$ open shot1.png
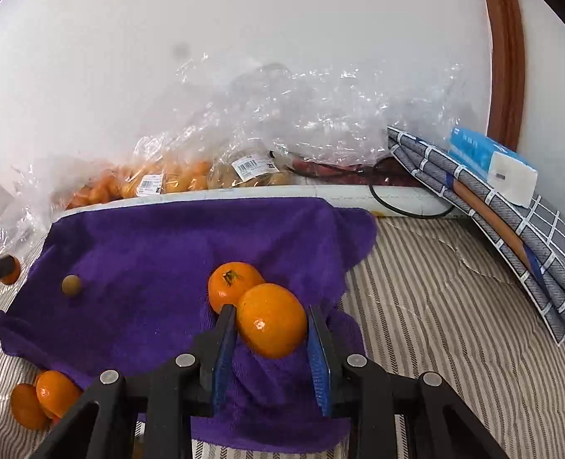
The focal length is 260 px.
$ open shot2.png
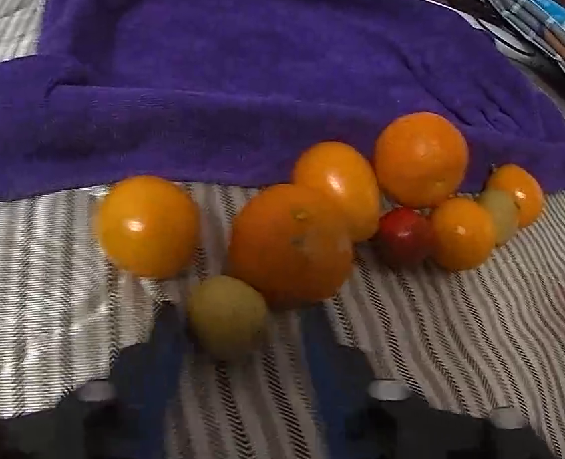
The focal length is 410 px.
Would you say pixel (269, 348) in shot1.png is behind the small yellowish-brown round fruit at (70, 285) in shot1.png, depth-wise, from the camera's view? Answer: No.
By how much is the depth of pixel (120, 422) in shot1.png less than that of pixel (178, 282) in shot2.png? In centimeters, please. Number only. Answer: 9.3
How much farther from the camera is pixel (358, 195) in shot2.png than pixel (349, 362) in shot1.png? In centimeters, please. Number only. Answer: 7.9
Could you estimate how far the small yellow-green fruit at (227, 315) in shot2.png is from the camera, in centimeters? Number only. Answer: 11.2
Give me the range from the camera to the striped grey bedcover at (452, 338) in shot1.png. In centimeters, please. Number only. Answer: 15.2
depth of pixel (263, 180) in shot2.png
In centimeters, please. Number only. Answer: 16.7
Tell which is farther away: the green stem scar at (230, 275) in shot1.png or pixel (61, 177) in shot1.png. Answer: pixel (61, 177) in shot1.png
